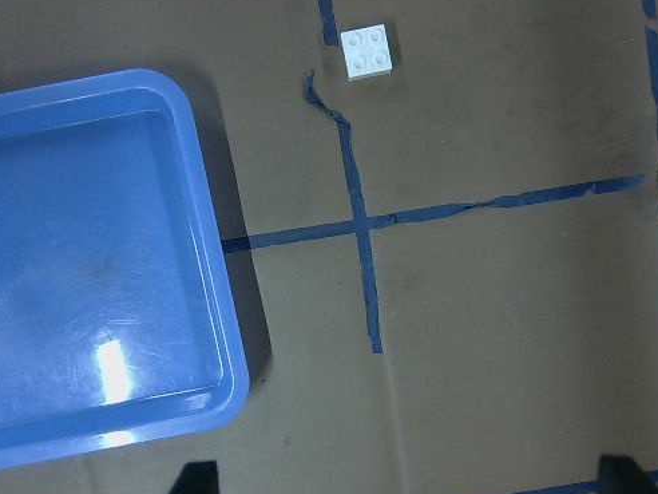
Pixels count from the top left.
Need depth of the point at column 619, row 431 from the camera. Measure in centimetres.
48.4
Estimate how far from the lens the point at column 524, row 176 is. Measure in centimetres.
46.4
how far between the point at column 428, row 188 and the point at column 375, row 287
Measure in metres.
0.086
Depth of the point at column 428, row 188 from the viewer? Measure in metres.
0.467
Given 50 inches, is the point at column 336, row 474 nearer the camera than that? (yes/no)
yes
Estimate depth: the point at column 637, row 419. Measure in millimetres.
483
